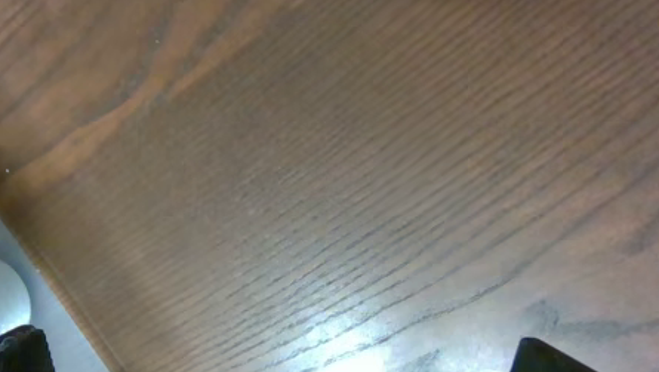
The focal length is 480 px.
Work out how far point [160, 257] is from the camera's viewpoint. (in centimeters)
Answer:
Roughly 25.4 centimeters from the viewpoint.
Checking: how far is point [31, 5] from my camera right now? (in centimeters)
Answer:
Roughly 23.4 centimeters.
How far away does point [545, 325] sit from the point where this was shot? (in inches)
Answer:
Around 9.6 inches.
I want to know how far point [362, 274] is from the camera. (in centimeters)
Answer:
Roughly 24.6 centimeters.
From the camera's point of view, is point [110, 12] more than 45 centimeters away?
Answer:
no
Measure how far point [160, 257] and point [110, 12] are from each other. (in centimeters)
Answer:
approx 13.0 centimeters
